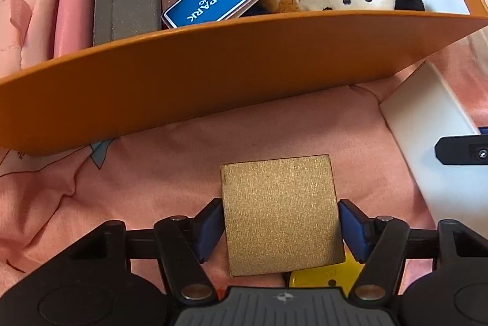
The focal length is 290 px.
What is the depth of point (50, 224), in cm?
12.2
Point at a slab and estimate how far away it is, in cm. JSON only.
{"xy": [436, 118], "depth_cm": 16.8}
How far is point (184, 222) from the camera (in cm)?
9.7
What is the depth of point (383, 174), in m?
0.185
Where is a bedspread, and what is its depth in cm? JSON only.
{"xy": [86, 188], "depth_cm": 13.7}
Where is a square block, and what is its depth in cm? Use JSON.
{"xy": [279, 212], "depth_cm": 13.1}
